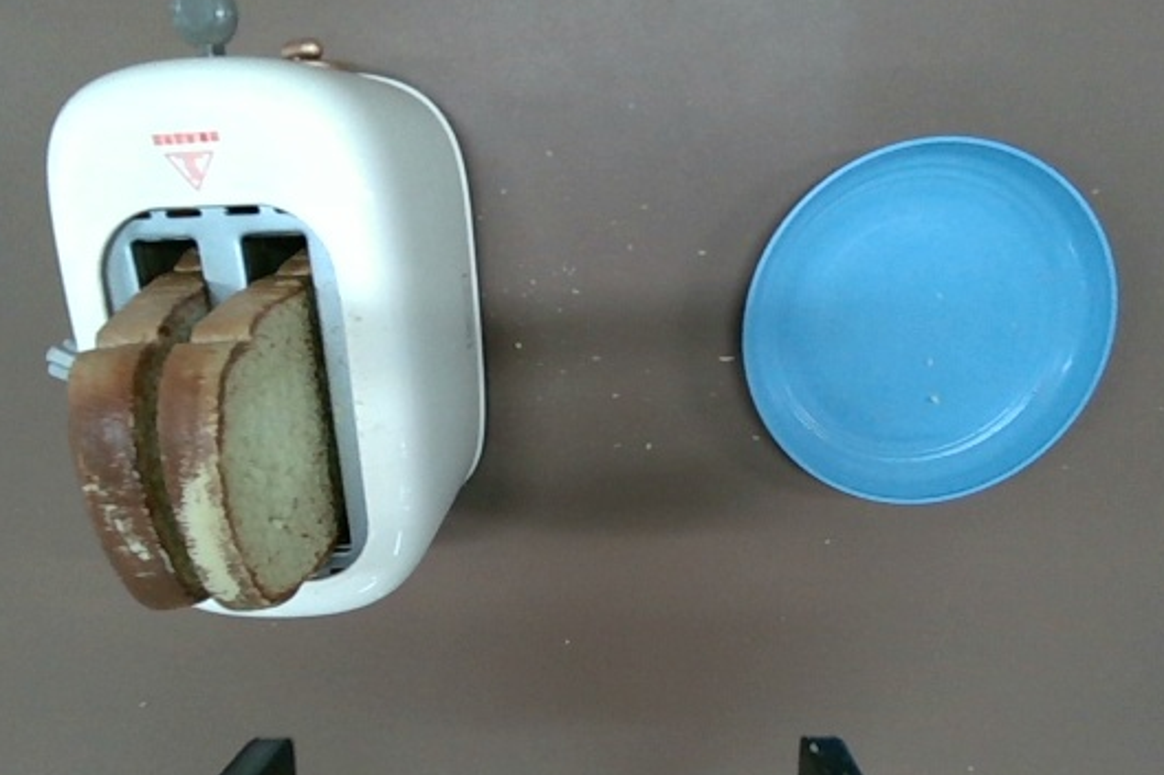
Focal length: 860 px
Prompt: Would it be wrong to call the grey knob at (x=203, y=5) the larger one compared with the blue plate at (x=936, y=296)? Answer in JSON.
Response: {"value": "yes"}

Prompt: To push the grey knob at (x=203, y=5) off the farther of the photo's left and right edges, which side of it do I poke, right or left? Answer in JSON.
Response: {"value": "left"}

